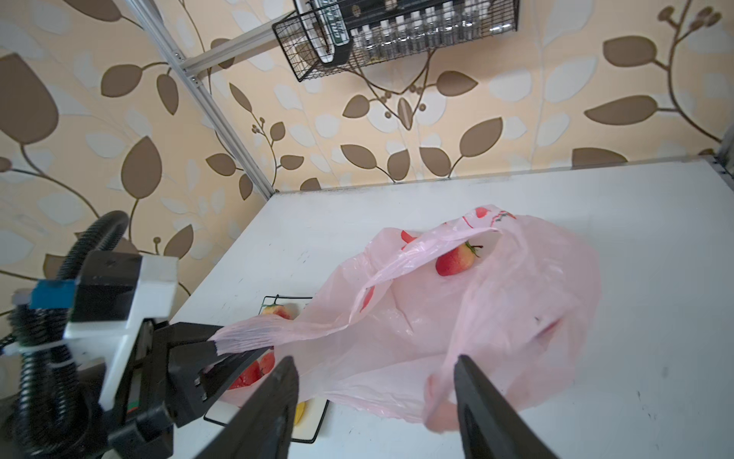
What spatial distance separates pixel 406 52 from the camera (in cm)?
40.3

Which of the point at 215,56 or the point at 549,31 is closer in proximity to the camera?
the point at 549,31

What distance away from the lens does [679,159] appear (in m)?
0.501

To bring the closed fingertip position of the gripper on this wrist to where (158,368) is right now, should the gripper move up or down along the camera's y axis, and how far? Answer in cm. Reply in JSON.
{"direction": "down", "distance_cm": 4.9}

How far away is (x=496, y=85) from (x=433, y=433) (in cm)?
58.5

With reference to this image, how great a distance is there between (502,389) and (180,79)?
0.995 meters

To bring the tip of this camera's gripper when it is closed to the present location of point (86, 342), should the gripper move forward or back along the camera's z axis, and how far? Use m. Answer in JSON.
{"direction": "forward", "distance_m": 0.061}

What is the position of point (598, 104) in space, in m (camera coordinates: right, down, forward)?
(0.432, -0.215, 0.499)

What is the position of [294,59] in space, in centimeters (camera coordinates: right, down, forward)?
(-14.6, -27.7, 46.3)

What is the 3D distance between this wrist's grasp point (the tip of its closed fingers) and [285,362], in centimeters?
3.1

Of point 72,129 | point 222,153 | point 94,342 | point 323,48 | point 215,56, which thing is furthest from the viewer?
point 222,153

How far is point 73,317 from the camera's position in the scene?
0.473ft

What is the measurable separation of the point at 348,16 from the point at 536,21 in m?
0.330

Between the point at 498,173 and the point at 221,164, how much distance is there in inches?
33.29

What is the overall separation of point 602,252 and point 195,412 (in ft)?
1.860

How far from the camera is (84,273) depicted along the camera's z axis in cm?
14.2

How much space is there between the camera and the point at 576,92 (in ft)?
1.635

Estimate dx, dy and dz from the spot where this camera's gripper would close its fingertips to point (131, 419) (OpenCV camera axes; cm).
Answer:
(-15.2, 6.5, 6.7)

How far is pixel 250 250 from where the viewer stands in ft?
2.459

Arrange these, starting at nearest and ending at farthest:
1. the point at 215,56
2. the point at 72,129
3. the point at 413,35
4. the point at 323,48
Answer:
1. the point at 413,35
2. the point at 323,48
3. the point at 72,129
4. the point at 215,56

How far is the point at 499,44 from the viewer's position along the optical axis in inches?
19.19

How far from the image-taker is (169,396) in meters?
0.179

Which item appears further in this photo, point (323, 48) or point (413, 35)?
point (323, 48)

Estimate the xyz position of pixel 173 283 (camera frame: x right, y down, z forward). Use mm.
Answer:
(-130, 36, 165)

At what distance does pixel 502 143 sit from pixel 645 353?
43.7 centimetres

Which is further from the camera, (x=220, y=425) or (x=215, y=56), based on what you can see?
(x=215, y=56)

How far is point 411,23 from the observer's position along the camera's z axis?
1.229ft
